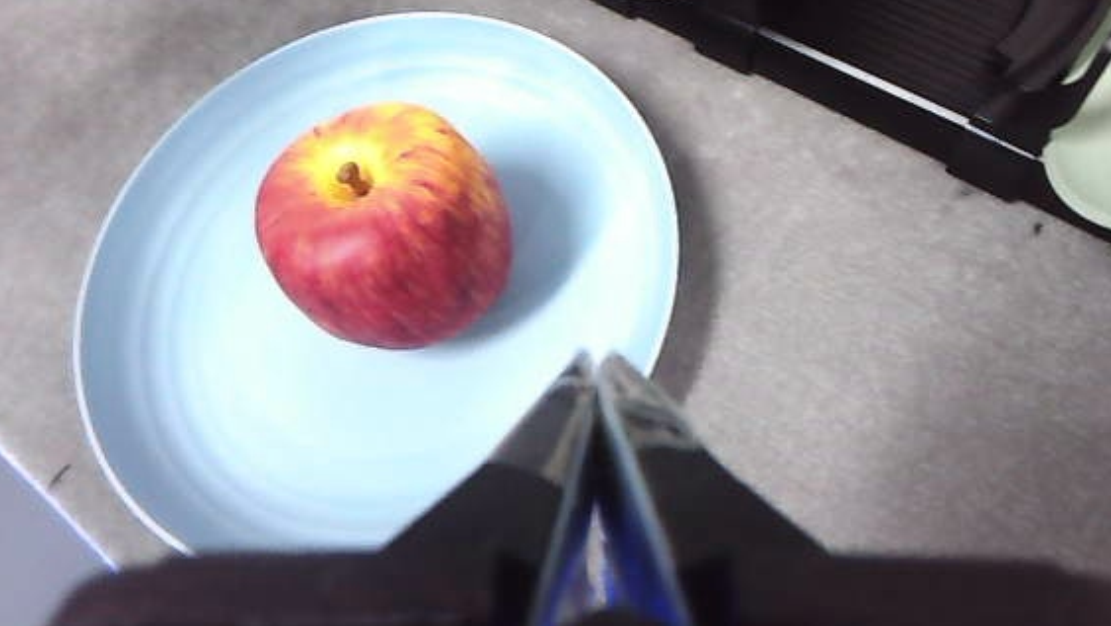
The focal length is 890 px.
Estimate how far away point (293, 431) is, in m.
0.29
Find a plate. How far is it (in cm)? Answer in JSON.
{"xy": [210, 390], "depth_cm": 29.6}
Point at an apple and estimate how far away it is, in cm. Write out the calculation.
Position in the image: (383, 222)
Opposite edges: (312, 129), (462, 330)
Apparent size = √((462 − 312)² + (330 − 129)²) = 251 px
Physical size ≈ 7.5 cm
Distance = focal length × physical size / apparent size = 890 × 7.5 / 251 = 26.6 cm
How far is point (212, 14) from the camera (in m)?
0.39
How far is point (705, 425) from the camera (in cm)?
27.4
